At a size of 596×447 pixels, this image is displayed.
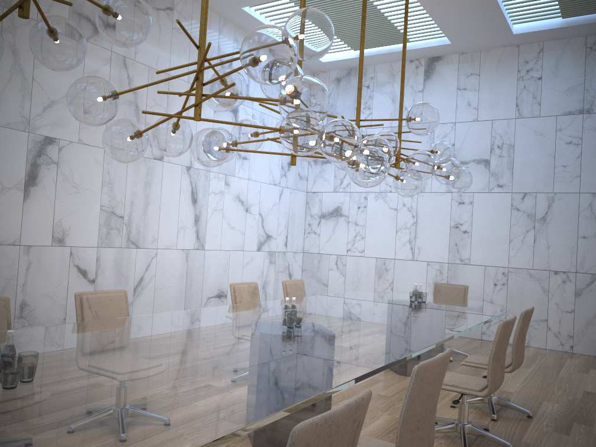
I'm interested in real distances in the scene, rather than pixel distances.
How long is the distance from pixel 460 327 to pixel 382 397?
1201 millimetres

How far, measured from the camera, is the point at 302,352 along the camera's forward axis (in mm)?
3070

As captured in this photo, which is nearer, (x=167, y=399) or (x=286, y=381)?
(x=167, y=399)

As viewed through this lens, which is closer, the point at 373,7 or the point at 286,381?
the point at 286,381

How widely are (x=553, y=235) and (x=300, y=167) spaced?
15.7 ft

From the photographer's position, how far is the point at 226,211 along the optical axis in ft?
28.6

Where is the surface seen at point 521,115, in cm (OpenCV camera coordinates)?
(373, -181, 877)

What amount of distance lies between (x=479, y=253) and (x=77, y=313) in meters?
6.94

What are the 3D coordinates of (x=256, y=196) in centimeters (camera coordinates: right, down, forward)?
(-74, -49, 941)

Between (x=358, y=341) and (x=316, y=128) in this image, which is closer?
(x=316, y=128)

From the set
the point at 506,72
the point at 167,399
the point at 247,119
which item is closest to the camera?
the point at 167,399

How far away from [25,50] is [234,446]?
474 cm

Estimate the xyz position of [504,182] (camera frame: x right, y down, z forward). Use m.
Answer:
(3.48, -0.69, 8.85)

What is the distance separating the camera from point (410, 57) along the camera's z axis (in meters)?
9.71

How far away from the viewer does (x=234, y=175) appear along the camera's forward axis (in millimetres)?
8859

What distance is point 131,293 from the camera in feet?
23.3

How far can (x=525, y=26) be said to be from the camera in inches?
328

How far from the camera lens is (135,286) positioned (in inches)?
281

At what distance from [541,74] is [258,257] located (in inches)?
224

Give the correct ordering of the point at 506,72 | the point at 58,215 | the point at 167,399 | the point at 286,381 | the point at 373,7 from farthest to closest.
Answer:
1. the point at 506,72
2. the point at 373,7
3. the point at 58,215
4. the point at 286,381
5. the point at 167,399

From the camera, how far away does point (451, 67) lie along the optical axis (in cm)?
944

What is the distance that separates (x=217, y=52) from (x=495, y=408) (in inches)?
254

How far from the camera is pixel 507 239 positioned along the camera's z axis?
8.77 meters
